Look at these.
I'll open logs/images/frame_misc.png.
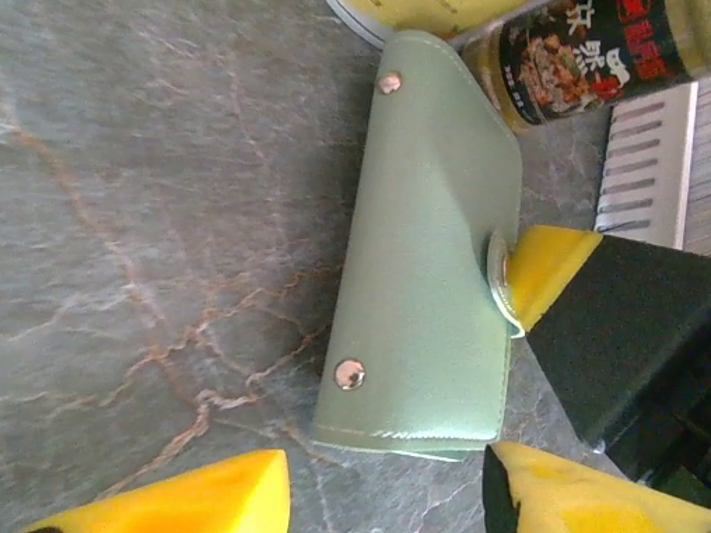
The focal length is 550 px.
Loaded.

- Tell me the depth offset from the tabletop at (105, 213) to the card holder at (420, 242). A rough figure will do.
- ~1 inch
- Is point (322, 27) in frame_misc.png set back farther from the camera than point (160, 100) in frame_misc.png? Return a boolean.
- true
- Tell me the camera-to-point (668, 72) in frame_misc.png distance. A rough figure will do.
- ~6 inches
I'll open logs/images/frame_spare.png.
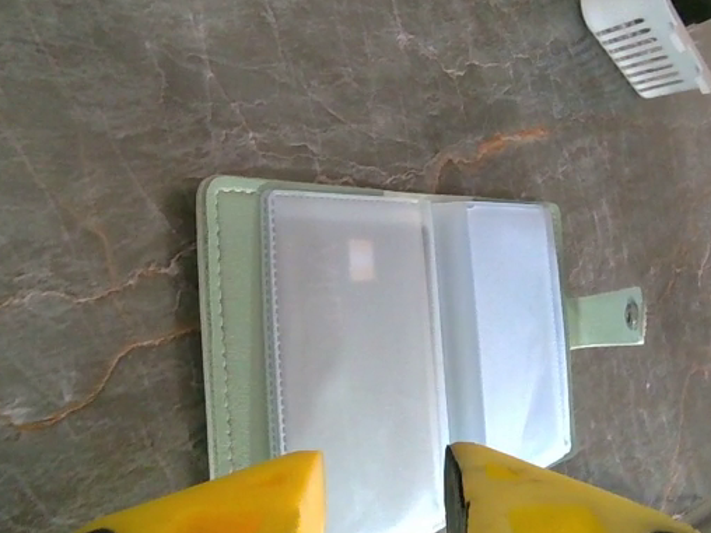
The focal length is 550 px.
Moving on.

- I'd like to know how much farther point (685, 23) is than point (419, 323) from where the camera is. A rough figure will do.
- ~5 inches
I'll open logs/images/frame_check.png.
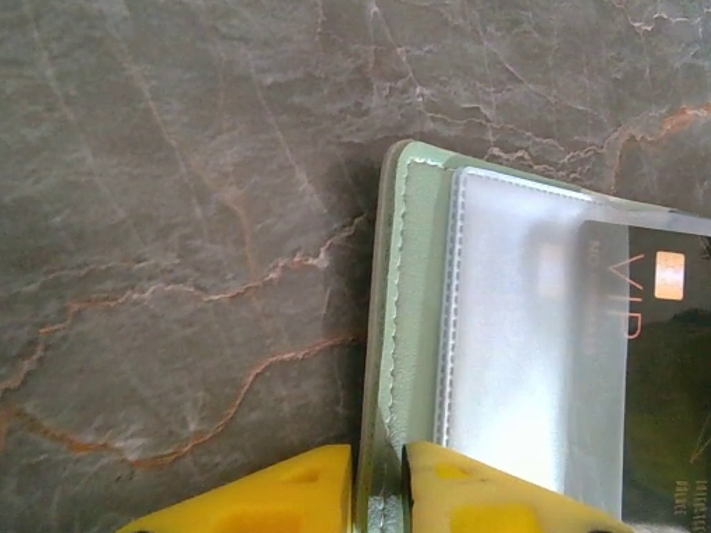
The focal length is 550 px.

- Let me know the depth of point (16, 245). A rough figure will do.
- ~3 inches
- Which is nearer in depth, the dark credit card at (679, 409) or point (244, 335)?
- point (244, 335)
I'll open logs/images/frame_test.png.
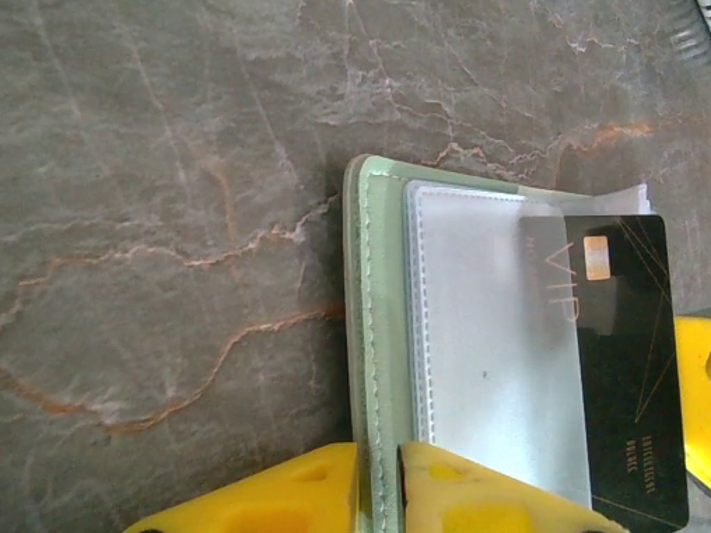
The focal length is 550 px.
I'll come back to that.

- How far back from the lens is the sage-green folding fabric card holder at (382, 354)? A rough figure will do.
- ~4 inches
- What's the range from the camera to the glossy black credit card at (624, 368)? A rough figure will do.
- ~5 inches
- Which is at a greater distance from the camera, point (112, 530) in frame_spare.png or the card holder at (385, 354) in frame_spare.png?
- the card holder at (385, 354) in frame_spare.png
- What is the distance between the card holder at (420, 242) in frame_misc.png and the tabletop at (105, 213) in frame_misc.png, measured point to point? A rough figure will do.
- ~3 inches
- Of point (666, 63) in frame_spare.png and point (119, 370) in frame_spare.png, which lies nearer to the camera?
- point (119, 370) in frame_spare.png
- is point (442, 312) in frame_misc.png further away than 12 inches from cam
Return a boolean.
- false
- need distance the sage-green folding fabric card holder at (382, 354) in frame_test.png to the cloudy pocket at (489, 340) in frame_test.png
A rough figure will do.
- ~1 inch
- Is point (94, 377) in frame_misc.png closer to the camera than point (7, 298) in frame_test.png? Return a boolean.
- false
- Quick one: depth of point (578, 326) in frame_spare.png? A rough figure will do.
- ~9 inches
